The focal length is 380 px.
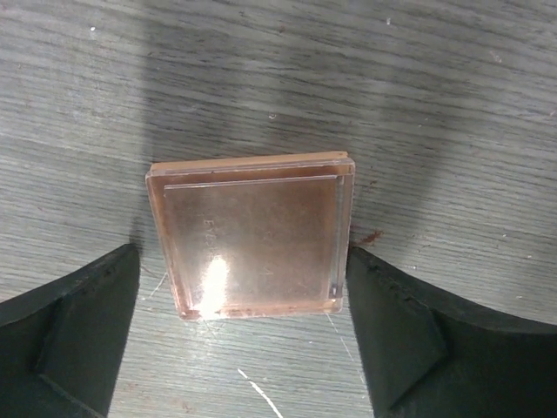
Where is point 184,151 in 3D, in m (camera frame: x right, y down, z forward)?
(-0.032, -0.020, 0.126)

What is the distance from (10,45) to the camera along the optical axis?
104 mm

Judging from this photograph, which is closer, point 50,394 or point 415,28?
point 50,394

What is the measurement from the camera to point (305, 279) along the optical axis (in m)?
0.147

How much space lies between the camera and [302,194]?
0.128 meters

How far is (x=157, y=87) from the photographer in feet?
0.373

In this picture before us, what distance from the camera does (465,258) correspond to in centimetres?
16.1

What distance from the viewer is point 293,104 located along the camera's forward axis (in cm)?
12.0

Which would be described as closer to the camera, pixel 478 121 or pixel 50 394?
pixel 50 394

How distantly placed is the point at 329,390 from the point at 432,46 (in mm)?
173

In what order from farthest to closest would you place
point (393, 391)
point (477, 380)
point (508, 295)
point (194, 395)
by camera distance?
point (194, 395) > point (508, 295) > point (393, 391) > point (477, 380)

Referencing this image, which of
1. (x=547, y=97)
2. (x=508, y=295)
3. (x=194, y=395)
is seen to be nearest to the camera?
(x=547, y=97)

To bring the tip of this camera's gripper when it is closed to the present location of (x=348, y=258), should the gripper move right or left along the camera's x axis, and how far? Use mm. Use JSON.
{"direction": "right", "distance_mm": 41}

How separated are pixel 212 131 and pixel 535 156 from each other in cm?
11.2

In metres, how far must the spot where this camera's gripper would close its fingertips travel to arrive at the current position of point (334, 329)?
0.063

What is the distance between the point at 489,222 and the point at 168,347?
15.1 centimetres

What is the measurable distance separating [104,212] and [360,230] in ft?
0.321

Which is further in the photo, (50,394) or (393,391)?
(393,391)

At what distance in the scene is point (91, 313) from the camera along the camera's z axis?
99 millimetres

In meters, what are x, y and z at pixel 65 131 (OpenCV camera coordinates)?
(-0.070, -0.026, 0.118)

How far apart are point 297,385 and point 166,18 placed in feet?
0.595

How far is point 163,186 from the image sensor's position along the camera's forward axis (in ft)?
0.405

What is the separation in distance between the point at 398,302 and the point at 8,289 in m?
0.158

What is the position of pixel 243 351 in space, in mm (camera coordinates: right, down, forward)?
(-18, 70, 183)

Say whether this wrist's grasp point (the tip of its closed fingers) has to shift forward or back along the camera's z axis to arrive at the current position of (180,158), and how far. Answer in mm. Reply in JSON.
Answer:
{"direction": "back", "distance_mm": 22}

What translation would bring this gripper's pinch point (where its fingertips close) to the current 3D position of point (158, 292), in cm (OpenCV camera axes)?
(-3.7, 1.7, 1.0)

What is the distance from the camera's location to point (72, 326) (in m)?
0.089
